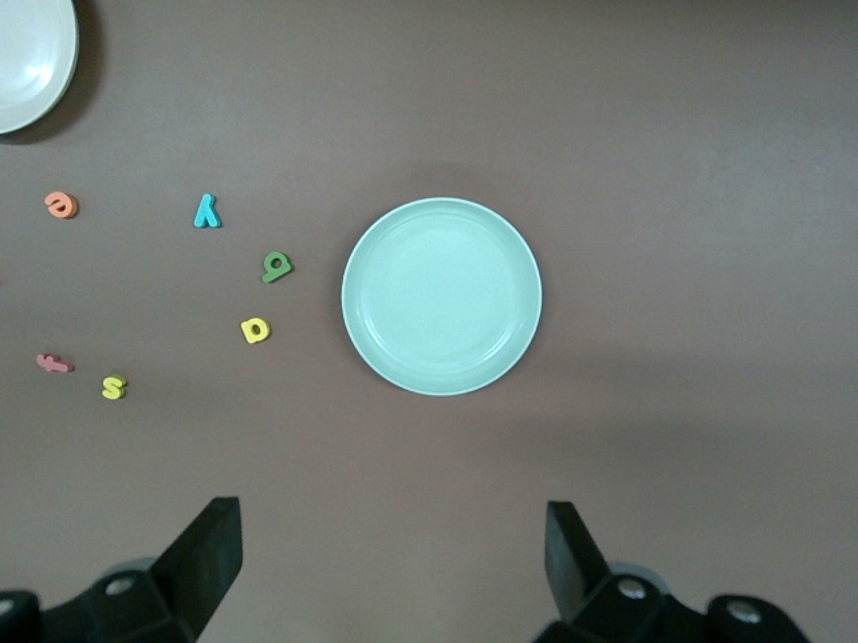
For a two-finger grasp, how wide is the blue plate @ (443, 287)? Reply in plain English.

About 19.8 cm, judging by the image.

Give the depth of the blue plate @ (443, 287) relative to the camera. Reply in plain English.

53.4 cm.

